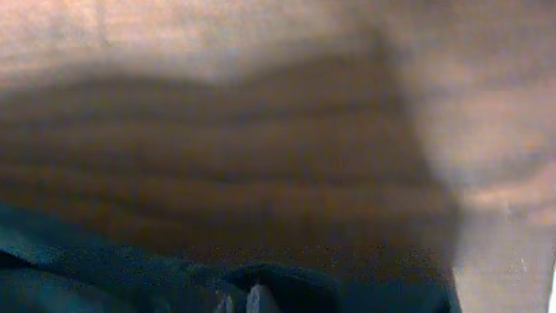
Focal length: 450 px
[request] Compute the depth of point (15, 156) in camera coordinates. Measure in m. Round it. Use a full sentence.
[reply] From the lens, point (15, 156) is about 0.21 m away.
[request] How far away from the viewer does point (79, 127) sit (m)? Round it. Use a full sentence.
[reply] The distance from the camera to point (79, 127) is 0.20 m.
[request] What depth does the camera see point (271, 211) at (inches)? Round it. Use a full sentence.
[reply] From the viewpoint of this photo, point (271, 211) is 8 in away.
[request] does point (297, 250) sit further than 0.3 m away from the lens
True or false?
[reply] False.
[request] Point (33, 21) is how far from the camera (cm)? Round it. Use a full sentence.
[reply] Seen from the camera, point (33, 21) lies at a depth of 19 cm.
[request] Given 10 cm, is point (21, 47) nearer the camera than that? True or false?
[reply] False.
